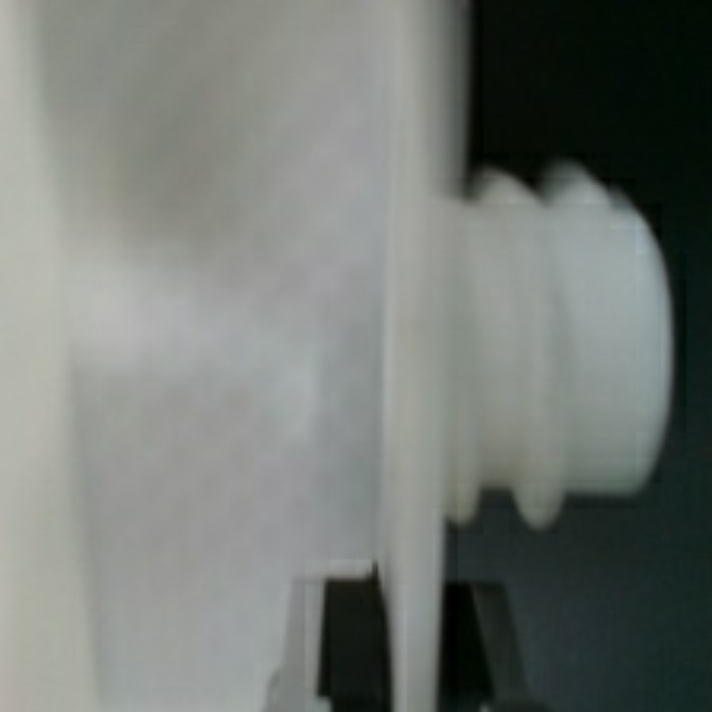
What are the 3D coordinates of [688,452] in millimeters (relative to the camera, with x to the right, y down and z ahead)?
(66, 12, 101)

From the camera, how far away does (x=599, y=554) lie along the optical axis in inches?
4.17

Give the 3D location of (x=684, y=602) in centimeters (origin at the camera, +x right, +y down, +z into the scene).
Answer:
(6.9, 3.0, 10.7)

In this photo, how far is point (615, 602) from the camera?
10.8 centimetres

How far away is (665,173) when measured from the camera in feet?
0.30

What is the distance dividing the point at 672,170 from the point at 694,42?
12 millimetres

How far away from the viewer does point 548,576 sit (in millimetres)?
106

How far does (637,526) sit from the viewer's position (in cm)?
10.4

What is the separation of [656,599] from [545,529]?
0.03 m

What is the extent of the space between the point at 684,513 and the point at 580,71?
5.6cm

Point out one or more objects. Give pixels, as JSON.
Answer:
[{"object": "ribbed white knob", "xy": [573, 344]}, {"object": "panel", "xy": [224, 351]}]

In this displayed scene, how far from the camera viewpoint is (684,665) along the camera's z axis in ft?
0.36

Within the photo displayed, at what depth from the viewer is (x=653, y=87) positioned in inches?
3.47

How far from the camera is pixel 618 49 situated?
87 millimetres

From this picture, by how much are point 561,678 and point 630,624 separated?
1.6 centimetres
